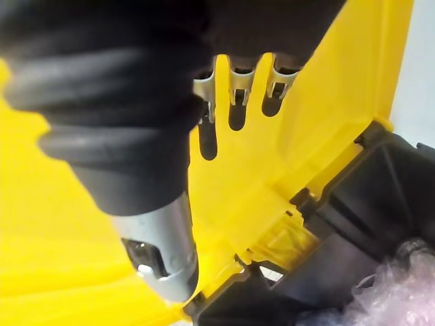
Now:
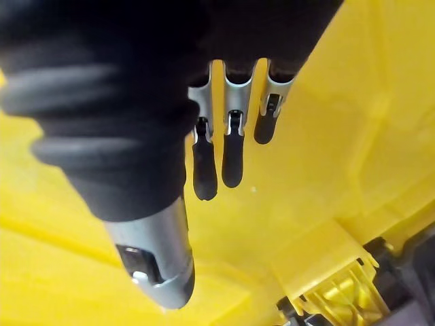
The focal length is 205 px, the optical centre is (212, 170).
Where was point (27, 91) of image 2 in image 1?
on the gripper
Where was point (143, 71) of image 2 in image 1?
on the gripper
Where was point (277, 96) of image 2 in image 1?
on the gripper
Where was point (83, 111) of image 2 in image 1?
on the gripper
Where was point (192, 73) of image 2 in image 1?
on the gripper
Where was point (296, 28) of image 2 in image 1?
on the gripper
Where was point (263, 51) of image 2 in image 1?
on the gripper
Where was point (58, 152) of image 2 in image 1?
on the gripper
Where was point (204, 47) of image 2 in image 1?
on the gripper
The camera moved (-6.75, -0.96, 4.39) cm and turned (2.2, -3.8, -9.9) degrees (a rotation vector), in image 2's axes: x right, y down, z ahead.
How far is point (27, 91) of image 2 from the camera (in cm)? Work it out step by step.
Same point in image 1: it moves with the camera, so can't triangulate
Depth ≈ 4.7 cm
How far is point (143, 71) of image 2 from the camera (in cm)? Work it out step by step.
Same point in image 1: it moves with the camera, so can't triangulate
Depth ≈ 4.7 cm
